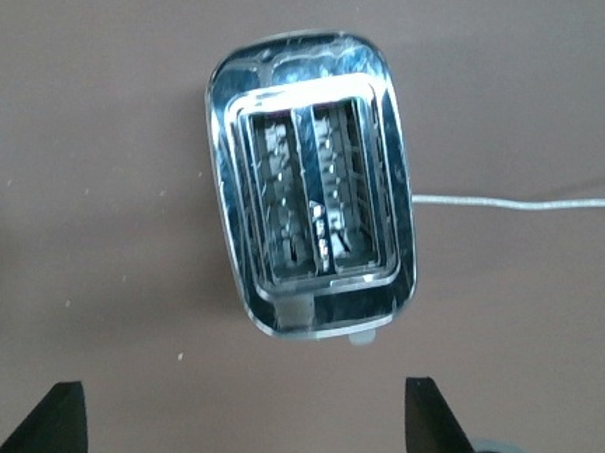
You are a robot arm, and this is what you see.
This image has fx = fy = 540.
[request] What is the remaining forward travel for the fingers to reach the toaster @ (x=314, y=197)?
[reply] 27.7 cm more.
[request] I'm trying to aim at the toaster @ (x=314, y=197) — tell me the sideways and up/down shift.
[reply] 3.9 cm to the right and 2.3 cm up, roughly.
